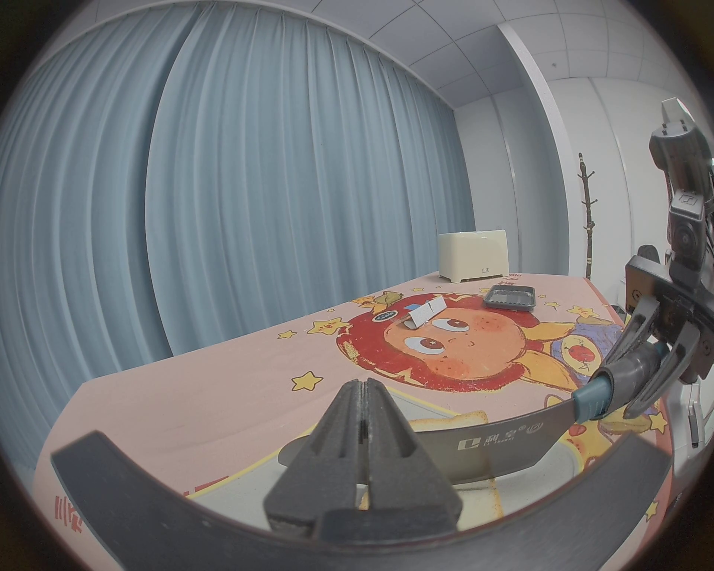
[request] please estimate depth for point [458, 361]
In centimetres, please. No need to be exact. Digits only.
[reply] 20
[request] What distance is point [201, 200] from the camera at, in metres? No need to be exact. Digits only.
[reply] 0.62
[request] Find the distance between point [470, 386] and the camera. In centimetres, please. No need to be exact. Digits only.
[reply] 16
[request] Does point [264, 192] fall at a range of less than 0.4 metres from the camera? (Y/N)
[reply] N
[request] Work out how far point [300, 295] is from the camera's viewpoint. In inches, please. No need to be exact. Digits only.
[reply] 37
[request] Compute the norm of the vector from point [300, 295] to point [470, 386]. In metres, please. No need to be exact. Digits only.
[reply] 0.86
